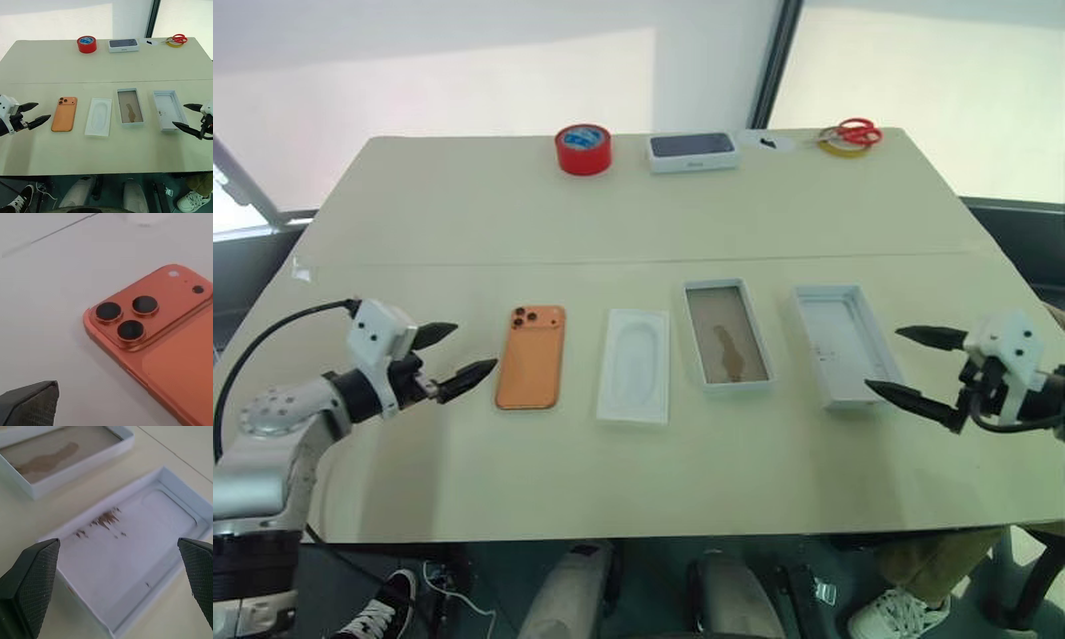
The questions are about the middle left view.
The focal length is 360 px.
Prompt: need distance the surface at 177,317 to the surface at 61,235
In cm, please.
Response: About 12.4 centimetres

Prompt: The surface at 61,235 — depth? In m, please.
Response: About 0.277 metres

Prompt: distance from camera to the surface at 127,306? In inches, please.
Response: About 8.0 inches

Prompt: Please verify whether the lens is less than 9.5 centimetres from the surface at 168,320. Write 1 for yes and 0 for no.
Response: 0

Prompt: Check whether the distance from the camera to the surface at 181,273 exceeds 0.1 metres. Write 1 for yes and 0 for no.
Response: 1

